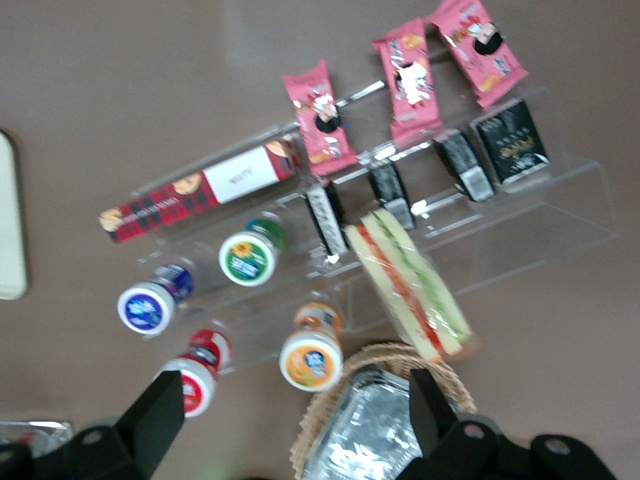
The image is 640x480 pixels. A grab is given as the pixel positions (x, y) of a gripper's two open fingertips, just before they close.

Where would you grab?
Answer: [[131, 275], [181, 327]]

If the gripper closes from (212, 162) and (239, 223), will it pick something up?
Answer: No

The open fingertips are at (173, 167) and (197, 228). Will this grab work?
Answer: Yes

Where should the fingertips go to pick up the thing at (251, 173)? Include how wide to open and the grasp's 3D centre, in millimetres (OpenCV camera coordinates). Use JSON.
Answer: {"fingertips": [[191, 167], [213, 214]], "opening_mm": 61, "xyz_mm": [-146, -60, 464]}

